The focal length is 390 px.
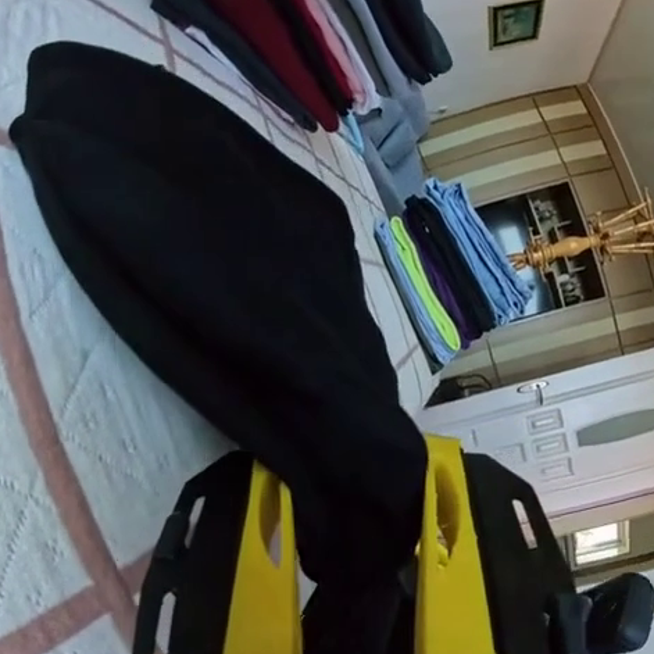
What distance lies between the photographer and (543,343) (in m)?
3.906

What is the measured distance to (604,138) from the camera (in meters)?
3.552

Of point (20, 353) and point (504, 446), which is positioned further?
point (504, 446)

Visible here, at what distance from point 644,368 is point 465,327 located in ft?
7.015

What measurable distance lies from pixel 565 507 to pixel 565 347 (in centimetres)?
202.5

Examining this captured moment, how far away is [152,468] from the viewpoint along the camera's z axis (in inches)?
7.01

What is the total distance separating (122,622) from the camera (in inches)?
4.75

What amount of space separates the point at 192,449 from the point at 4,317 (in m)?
0.122

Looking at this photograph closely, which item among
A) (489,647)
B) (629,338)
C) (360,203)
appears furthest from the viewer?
(629,338)

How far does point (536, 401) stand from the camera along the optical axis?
8.318 ft

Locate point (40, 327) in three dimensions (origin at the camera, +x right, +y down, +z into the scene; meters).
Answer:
(-0.130, -0.008, 0.154)

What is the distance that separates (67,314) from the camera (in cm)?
17.0

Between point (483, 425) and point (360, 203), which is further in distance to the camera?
point (483, 425)

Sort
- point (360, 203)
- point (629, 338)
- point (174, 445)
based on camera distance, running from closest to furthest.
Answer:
point (174, 445), point (360, 203), point (629, 338)

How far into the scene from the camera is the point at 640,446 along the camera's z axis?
2.145m

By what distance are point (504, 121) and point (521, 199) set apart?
0.957m

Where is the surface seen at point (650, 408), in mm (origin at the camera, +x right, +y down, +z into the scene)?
(2281, 413, 2158)

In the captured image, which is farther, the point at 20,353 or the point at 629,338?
the point at 629,338

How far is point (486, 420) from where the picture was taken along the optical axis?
8.762ft

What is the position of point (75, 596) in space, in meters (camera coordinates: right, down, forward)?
(-0.104, 0.098, 0.111)

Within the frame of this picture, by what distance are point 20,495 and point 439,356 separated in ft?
3.651

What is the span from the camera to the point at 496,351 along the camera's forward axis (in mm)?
4089

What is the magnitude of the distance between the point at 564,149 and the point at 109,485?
501.3 cm
